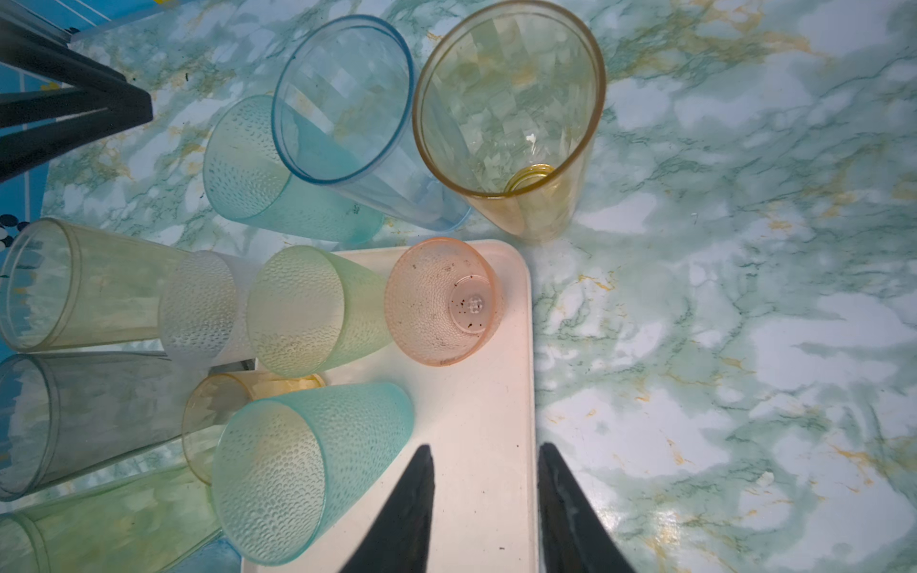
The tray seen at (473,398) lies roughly 17.4cm from the fingertips.
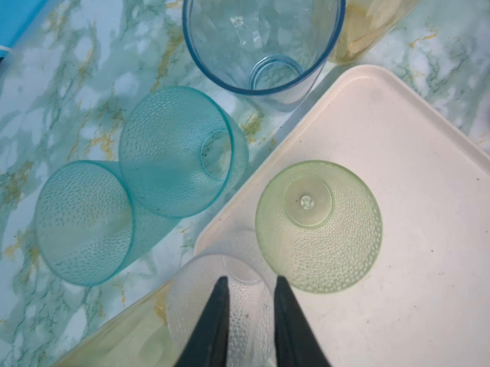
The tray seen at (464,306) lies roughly 24.7cm from the fingertips.
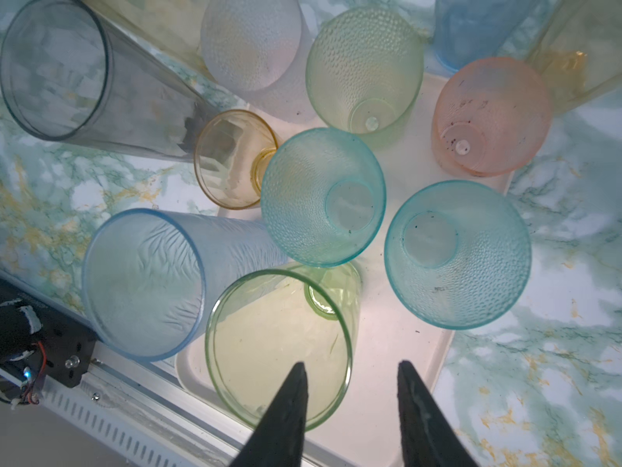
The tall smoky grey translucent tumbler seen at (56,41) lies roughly 27.3cm from the fingertips.
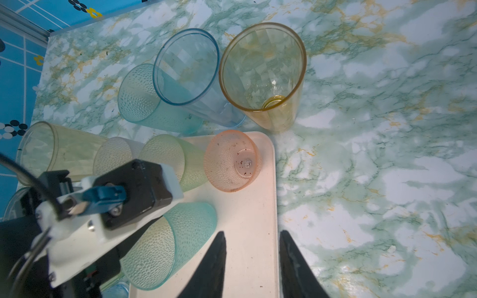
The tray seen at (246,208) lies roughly 18.8cm from the fingertips.
